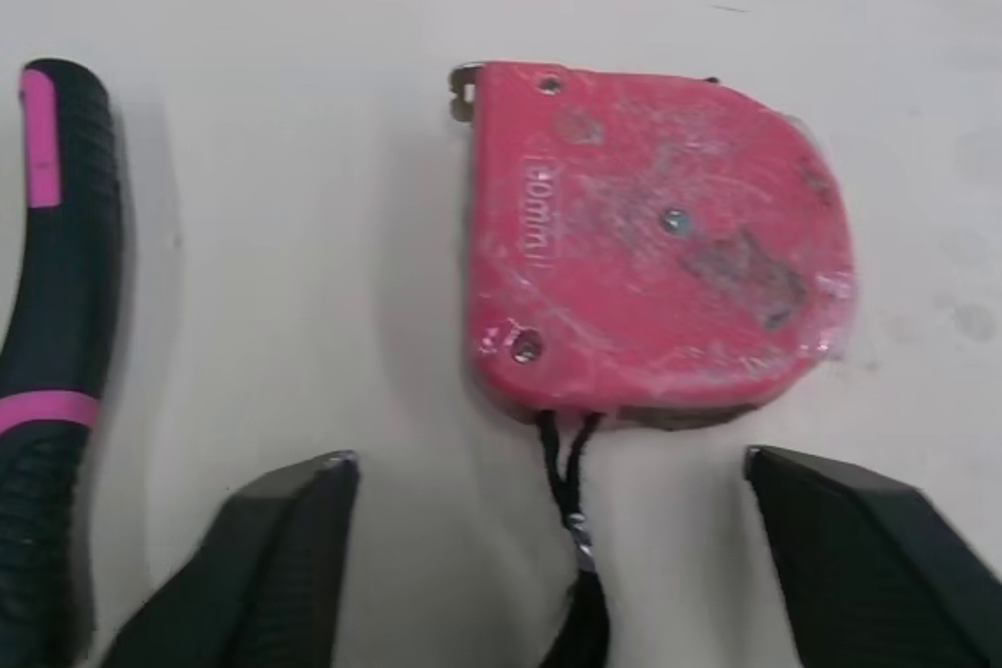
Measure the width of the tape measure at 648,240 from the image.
~6.1 cm.
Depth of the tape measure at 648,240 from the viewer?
~10.5 cm.
